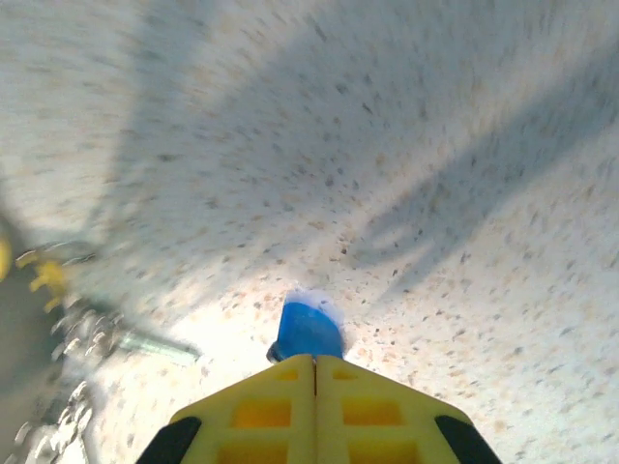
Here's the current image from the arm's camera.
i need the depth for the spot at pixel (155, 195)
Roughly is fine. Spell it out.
fourteen centimetres
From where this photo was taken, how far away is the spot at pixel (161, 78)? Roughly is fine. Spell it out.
fourteen centimetres
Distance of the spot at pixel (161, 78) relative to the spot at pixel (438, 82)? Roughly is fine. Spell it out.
ten centimetres
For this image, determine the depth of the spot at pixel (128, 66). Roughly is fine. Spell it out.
fourteen centimetres
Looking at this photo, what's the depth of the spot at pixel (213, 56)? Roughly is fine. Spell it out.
fourteen centimetres
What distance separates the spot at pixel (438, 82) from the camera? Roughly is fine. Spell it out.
fourteen centimetres
